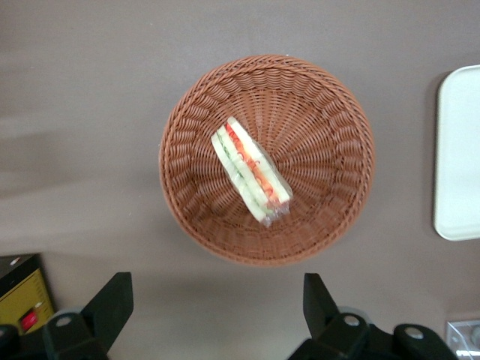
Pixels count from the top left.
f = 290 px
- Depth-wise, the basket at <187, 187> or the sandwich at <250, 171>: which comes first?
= sandwich
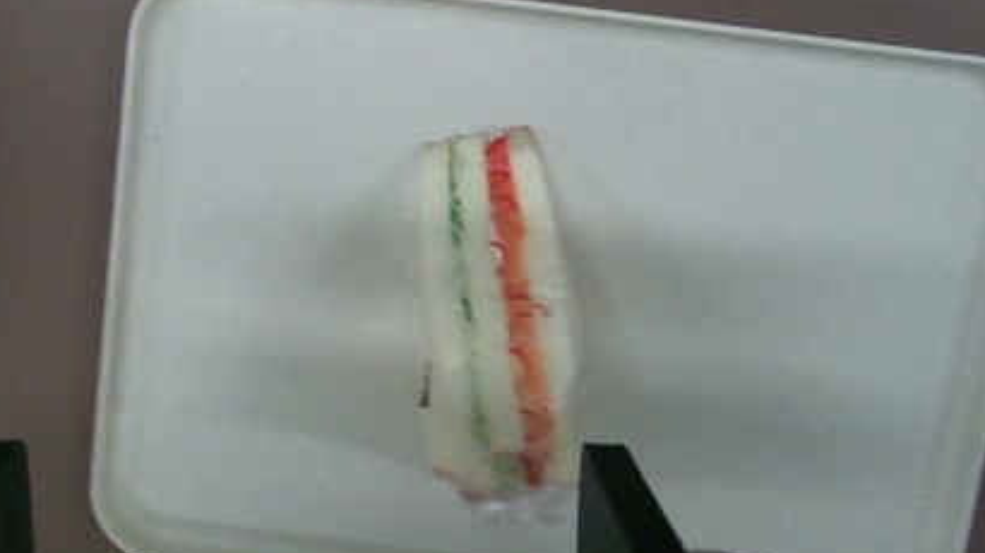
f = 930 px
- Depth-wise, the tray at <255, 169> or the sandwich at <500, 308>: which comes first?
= sandwich
